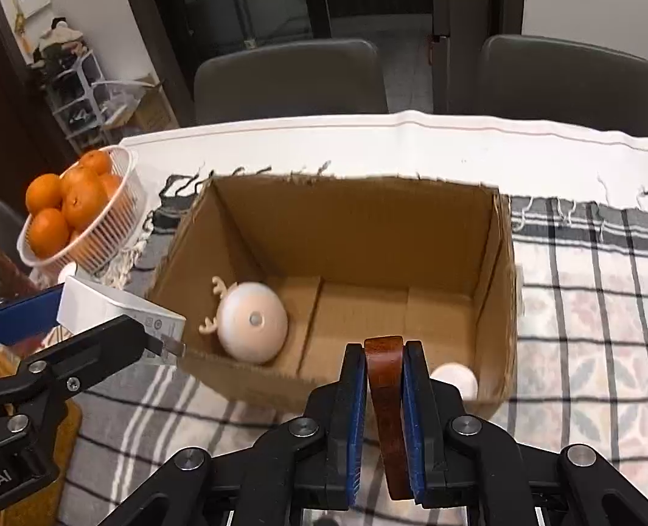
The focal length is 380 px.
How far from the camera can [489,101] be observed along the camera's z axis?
1.792 feet

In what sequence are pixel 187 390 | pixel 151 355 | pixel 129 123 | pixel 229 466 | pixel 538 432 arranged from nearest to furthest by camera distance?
pixel 229 466
pixel 151 355
pixel 538 432
pixel 187 390
pixel 129 123

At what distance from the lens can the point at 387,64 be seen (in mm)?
2201

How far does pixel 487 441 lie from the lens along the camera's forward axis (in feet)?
0.225

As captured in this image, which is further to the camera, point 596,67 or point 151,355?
point 596,67

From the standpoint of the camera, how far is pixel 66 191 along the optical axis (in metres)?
0.457

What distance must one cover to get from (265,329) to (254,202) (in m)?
0.110

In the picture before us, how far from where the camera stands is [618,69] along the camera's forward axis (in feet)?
1.422

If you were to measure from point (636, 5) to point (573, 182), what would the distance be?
3.681ft

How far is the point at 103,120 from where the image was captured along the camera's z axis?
4.953 feet

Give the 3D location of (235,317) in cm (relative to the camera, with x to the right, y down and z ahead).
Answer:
(-7.5, 4.6, 30.8)

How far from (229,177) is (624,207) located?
1.551 feet

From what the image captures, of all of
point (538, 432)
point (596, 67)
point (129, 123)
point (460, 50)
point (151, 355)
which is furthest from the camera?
point (129, 123)

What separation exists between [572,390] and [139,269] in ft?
1.754

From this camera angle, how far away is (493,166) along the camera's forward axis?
458mm

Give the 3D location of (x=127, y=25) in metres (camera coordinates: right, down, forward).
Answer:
(-0.952, -1.061, 1.294)

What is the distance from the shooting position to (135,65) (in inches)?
58.11

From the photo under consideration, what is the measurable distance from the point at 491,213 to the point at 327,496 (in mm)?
233

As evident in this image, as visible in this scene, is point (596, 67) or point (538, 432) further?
point (596, 67)

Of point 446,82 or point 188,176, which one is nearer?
point 188,176

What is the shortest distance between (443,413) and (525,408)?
0.846 ft

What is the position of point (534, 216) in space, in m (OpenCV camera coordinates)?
(0.248, -0.056, 0.394)

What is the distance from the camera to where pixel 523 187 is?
42.5cm
